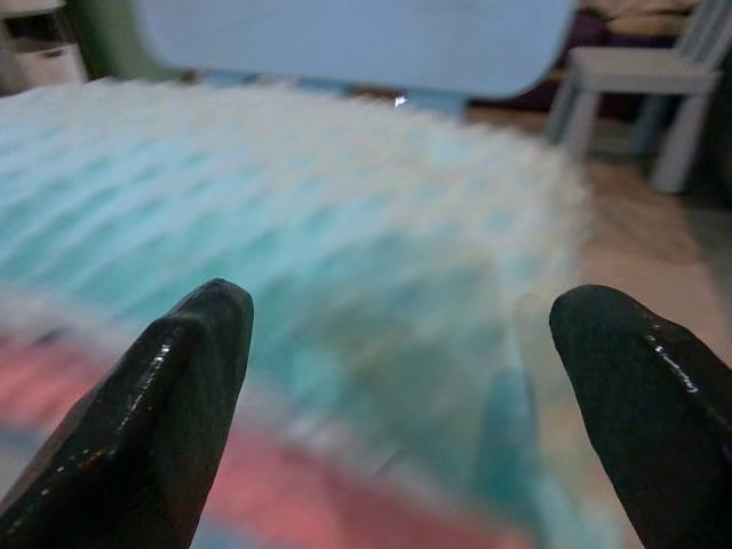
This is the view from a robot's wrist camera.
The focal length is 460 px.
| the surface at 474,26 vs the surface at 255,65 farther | The surface at 255,65 |
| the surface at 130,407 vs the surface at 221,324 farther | The surface at 221,324 |
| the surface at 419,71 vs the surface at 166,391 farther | The surface at 419,71 |
